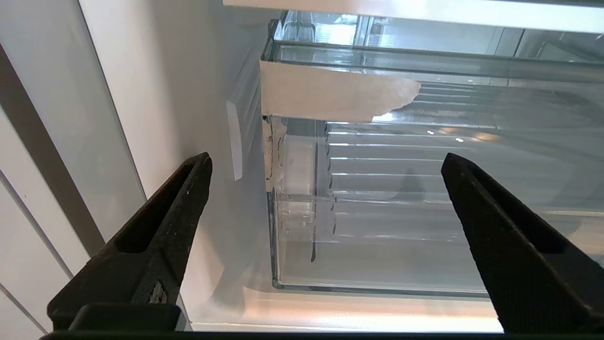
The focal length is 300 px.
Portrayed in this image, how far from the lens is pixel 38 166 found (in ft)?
0.484

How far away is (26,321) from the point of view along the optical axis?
0.743 ft

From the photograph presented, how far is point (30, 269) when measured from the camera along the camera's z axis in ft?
0.614

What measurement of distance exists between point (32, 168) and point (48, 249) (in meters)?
0.057

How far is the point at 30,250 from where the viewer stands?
17.6 cm

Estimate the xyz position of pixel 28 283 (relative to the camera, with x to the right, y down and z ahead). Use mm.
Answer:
(-177, 74, 197)

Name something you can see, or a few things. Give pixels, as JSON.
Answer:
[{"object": "fridge drawer", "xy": [378, 198]}]

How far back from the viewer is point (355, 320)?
0.187 m

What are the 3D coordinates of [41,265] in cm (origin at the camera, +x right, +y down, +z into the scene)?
(-15.9, 5.9, 18.5)

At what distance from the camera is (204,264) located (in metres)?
0.164

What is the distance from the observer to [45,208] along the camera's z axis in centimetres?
16.0

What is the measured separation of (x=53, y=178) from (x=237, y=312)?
0.121m

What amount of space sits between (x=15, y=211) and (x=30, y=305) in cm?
10.1

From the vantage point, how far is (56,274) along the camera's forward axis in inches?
7.47
